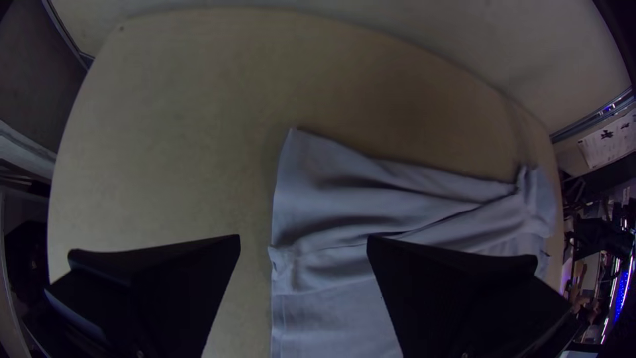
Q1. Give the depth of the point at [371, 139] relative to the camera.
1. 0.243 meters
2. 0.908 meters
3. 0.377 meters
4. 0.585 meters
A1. 1.

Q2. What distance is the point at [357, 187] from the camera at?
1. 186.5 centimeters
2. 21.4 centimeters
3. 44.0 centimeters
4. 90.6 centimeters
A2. 2.

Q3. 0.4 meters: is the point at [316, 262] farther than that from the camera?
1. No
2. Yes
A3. 1.

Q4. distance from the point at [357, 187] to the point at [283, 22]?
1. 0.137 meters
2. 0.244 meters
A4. 2.

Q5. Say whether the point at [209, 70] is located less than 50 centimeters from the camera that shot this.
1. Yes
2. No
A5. 1.

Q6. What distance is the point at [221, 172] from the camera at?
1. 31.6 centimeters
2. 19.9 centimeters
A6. 2.

